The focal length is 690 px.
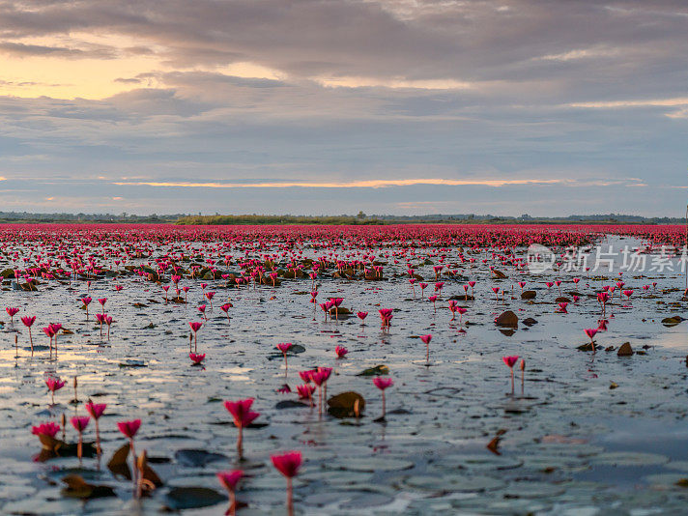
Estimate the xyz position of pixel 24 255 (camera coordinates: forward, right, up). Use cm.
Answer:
(2789, -1284, 10)

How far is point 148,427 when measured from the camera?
5462mm

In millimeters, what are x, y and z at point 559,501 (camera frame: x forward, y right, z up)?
(3915, 1229, -1389)

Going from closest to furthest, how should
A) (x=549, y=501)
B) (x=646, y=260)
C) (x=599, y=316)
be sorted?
(x=549, y=501)
(x=599, y=316)
(x=646, y=260)

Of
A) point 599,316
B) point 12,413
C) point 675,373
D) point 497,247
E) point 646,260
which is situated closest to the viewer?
point 12,413

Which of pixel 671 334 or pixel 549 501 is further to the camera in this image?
pixel 671 334

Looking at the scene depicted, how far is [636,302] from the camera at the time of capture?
14158 mm

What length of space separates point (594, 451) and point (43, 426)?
3.80 metres

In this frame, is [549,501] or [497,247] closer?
[549,501]

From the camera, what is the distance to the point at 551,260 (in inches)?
1096

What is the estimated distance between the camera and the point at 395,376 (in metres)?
7.37

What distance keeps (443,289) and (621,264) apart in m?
11.7

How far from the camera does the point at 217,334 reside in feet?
33.2

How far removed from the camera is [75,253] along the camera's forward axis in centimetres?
2879

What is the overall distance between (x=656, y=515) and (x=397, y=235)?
1673 inches

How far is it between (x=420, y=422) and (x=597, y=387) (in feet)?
7.52

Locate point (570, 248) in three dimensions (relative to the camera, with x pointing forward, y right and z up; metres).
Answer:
(35.29, 11.68, 0.47)

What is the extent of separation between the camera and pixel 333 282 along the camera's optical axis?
62.0 feet

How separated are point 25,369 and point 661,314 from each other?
1039 centimetres

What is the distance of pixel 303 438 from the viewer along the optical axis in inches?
204

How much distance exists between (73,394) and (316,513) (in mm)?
3623

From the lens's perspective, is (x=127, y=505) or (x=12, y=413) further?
(x=12, y=413)

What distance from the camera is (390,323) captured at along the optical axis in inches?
448
